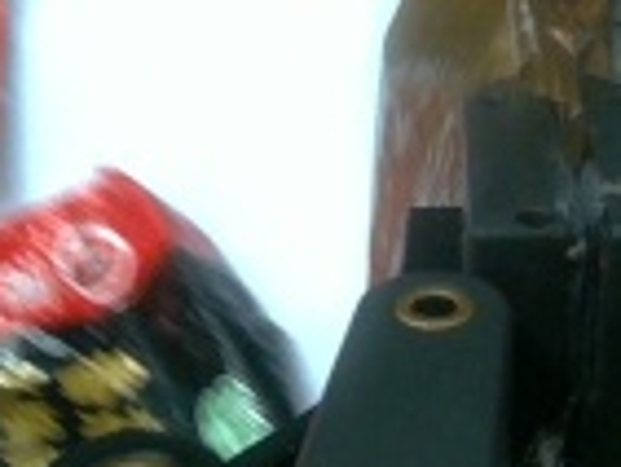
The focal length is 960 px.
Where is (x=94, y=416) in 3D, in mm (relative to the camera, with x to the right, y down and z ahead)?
(-66, 57, 325)

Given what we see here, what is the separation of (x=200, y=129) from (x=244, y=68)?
0.150 ft

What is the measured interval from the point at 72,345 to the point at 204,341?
1.84 inches

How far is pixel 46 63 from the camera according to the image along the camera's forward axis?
1.545 feet

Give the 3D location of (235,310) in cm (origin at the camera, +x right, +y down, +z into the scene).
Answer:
(-2.4, 2.5, 33.9)

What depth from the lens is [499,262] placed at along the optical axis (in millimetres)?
81

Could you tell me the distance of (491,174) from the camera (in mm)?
90

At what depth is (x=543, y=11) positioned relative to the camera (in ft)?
0.36

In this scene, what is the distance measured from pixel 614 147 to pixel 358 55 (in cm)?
38.2

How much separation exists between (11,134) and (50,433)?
17.0cm

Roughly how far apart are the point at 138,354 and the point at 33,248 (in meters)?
0.06

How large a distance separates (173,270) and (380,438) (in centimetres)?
29.1

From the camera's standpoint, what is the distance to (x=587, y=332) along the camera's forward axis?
8.2cm

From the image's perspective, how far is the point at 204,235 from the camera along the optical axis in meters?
0.38

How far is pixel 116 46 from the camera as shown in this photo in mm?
477

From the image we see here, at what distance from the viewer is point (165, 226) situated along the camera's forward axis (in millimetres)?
358

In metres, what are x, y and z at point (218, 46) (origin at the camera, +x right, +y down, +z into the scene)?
(-0.044, -0.092, 0.473)

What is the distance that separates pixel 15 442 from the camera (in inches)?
12.48
